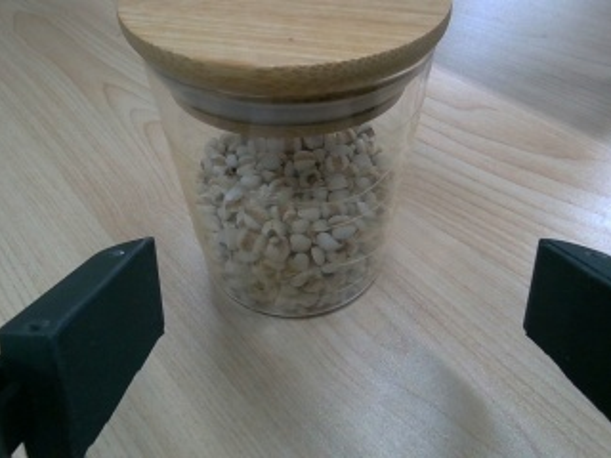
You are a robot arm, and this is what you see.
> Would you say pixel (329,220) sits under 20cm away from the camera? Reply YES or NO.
YES
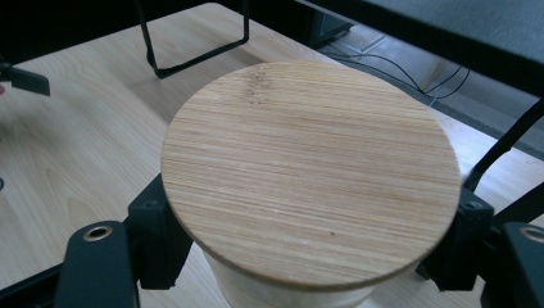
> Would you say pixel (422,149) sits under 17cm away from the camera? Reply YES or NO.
YES
